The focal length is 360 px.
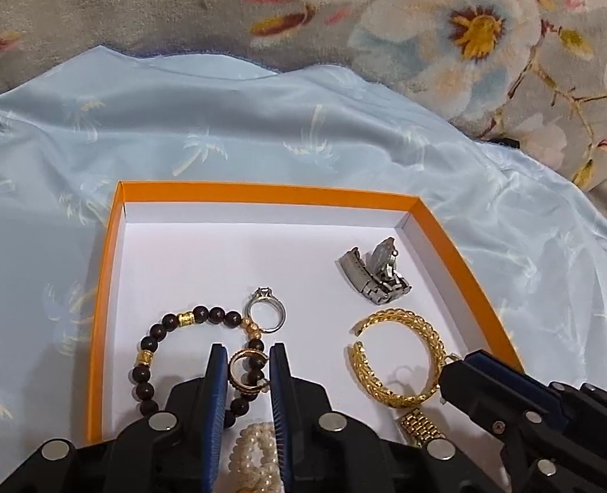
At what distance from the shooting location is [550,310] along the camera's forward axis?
0.255 metres

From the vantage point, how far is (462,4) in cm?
25.7

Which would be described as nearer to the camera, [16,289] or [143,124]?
[16,289]

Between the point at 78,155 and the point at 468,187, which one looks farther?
the point at 468,187

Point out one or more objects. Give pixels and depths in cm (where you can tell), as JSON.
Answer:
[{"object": "gold ring", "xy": [247, 375]}, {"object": "orange-rimmed white tray", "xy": [109, 291], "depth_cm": 14.6}, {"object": "silver clasp", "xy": [377, 274], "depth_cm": 21.4}, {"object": "silver ring", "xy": [268, 308]}, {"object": "gold cuff", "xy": [397, 366], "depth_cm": 17.8}, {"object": "dark bead bracelet", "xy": [155, 343]}]

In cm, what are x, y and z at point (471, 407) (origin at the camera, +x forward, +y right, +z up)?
(11.9, 6.9, -6.2)

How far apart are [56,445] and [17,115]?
284mm

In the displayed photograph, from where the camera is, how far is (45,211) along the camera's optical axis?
18.1 cm

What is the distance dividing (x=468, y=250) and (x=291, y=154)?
0.164m

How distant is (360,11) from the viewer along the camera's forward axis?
0.882 ft

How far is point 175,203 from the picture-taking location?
199mm

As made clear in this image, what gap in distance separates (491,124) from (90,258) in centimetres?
46.9

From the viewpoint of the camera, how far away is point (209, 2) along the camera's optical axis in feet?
0.788

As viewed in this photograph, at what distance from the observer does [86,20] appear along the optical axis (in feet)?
0.713

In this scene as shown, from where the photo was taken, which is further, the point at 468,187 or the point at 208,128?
the point at 468,187

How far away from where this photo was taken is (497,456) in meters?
0.149

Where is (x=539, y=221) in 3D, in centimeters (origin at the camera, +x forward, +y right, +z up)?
(31.9, 25.5, 2.9)

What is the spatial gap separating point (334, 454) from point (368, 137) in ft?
0.792
